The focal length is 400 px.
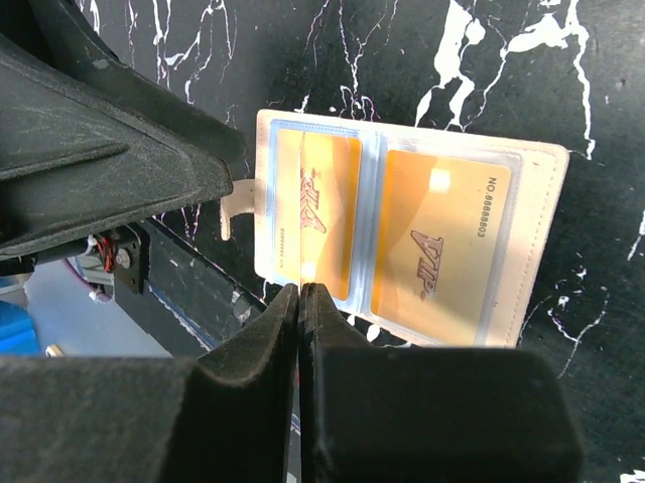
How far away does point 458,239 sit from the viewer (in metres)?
0.169

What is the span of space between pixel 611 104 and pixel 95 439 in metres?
0.167

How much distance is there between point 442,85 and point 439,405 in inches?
6.31

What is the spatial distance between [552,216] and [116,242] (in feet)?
1.203

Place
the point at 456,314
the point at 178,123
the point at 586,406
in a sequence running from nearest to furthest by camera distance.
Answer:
the point at 586,406, the point at 456,314, the point at 178,123

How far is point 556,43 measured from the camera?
0.138 metres

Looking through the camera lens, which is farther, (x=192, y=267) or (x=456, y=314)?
(x=192, y=267)

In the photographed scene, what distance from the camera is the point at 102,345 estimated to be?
49.0 centimetres

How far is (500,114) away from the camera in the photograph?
154 mm

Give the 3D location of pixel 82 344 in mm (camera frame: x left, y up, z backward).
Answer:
(329, -136, -536)

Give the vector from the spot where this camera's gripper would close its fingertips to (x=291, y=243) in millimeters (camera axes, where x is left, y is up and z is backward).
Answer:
(10, 18, -78)

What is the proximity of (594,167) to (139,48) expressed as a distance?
0.296 meters

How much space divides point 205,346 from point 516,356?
0.326 meters

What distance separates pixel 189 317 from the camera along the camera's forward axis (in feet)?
1.119

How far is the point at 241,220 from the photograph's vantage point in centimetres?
26.5

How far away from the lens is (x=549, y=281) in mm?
159

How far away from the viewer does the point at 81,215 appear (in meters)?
0.132

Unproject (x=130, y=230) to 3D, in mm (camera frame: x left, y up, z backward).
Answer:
(173, 13, -353)

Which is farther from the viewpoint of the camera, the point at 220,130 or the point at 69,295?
the point at 69,295

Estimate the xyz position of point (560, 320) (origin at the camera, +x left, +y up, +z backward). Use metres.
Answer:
(-0.097, -0.031, -0.160)

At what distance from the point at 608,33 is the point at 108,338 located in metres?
0.521

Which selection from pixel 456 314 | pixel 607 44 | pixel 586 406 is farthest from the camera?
pixel 456 314

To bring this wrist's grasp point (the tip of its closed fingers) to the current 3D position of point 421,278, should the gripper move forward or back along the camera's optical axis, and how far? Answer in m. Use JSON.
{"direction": "forward", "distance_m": 0.036}

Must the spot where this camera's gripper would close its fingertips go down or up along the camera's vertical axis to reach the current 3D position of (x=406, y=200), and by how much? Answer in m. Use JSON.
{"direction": "up", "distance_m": 0.037}

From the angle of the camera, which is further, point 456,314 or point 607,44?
point 456,314

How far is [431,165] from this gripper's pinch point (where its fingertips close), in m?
0.077

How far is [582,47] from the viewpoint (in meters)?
0.134
